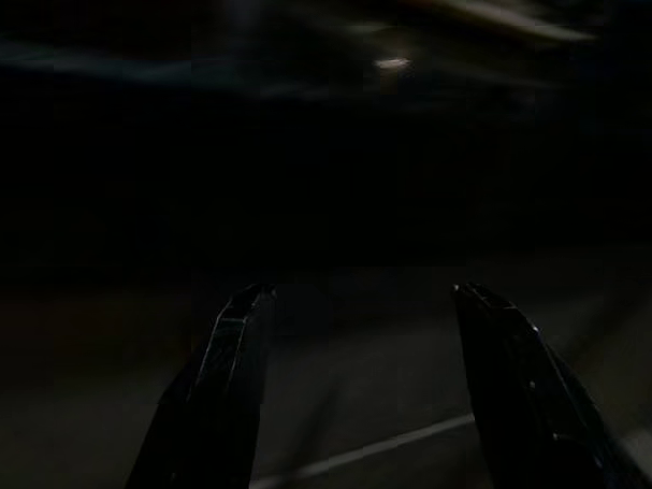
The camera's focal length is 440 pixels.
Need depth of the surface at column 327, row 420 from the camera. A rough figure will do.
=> About 10 inches.
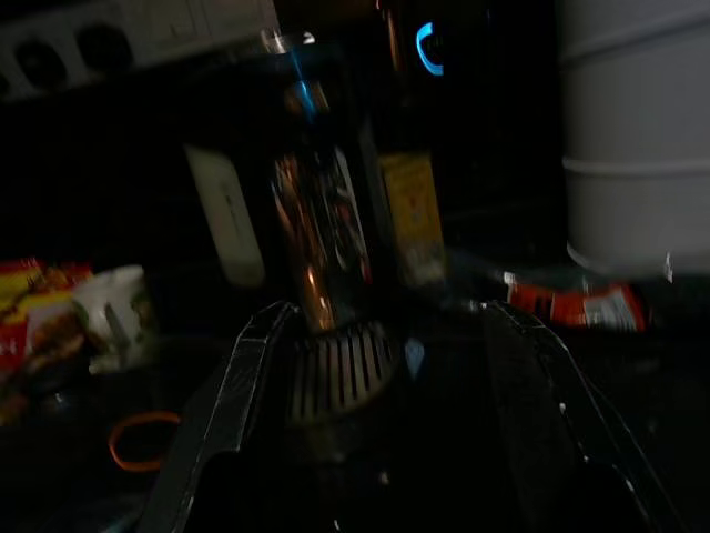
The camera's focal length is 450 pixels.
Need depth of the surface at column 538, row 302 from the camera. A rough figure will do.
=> About 14 inches.
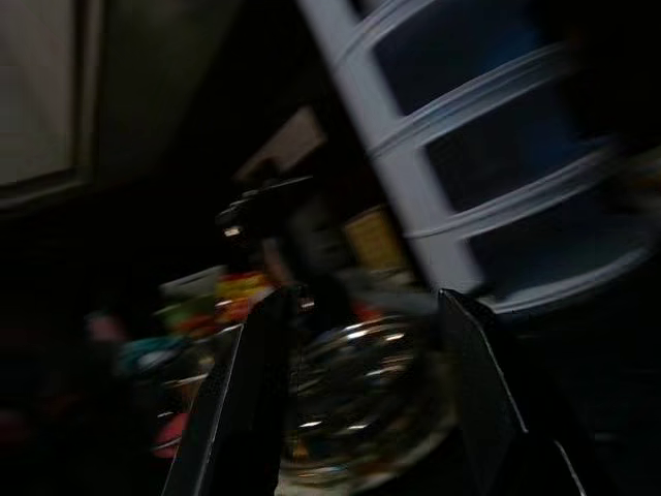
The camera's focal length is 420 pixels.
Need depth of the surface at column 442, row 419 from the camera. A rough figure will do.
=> About 11 inches.
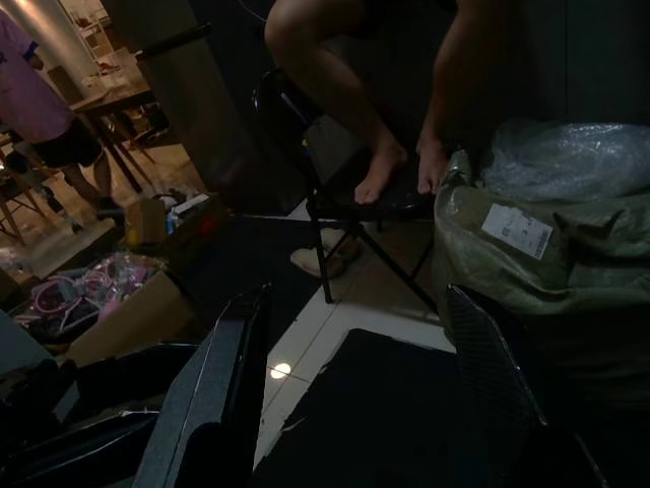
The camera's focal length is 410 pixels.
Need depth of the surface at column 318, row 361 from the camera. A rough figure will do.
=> About 46 inches.
